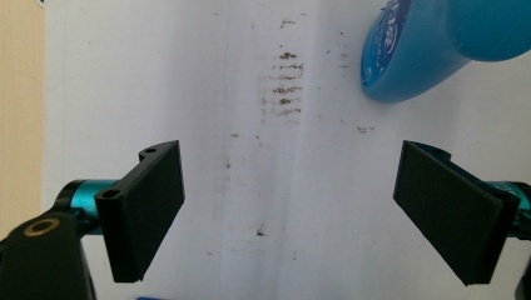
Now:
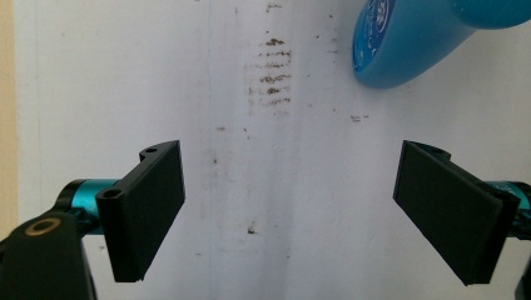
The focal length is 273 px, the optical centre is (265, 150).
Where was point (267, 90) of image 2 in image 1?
[279, 100]
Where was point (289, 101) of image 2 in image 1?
[300, 112]
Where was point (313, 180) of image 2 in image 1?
[320, 187]
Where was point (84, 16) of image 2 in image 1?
[110, 27]
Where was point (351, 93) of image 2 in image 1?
[358, 105]
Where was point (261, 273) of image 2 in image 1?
[268, 273]
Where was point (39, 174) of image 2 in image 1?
[61, 173]
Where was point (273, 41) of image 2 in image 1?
[286, 55]
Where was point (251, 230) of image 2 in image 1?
[260, 232]
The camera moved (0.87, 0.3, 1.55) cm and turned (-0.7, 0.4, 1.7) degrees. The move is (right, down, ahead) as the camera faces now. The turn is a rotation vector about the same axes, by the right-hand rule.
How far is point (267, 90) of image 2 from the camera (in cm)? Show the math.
Match in image 1: (279, 100)
Lens distortion: small
Without the rotation = (279, 100) rotated by (0.7, -0.4, -1.7) degrees = (276, 96)
Shift in x = 276 − 267 = 9 px, too small to triangulate
Estimated depth ≈ 25.5 cm
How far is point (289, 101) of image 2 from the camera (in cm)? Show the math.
Match in image 1: (300, 112)
Lens distortion: small
Without the rotation = (300, 112) rotated by (0.7, -0.4, -1.7) degrees = (297, 108)
Shift in x = 297 − 289 = 8 px, too small to triangulate
Estimated depth ≈ 25.3 cm
